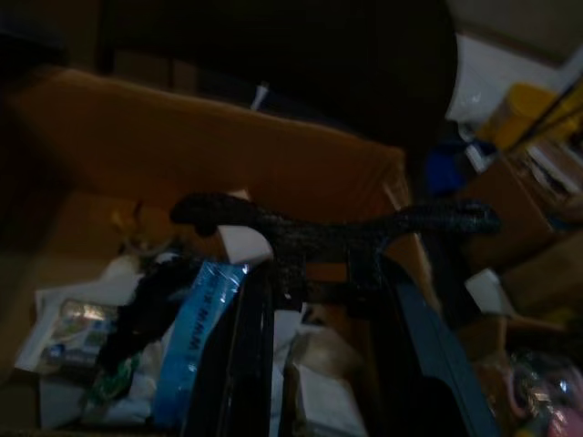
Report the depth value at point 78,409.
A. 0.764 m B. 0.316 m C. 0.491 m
B. 0.316 m
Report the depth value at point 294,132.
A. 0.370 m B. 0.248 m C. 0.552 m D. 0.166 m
A. 0.370 m
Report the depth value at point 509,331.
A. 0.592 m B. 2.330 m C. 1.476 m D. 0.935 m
A. 0.592 m
